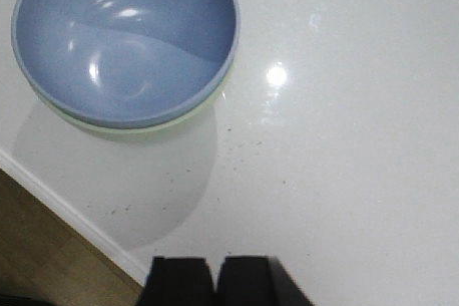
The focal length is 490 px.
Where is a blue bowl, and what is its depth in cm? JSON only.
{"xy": [125, 19], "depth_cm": 35.4}
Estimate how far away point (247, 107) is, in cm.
35.5
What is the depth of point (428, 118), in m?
0.355
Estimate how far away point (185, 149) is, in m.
0.340
